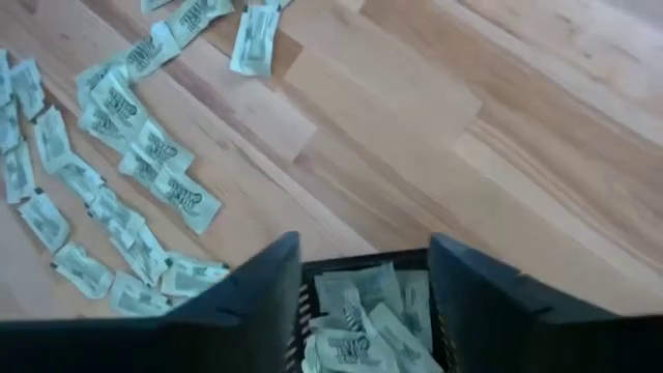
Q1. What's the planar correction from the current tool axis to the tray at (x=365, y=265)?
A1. right by 0.8 cm, down by 7.6 cm

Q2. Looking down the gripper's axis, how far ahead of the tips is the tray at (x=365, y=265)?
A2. about 10.2 cm

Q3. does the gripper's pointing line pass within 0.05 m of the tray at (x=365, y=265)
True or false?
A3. false

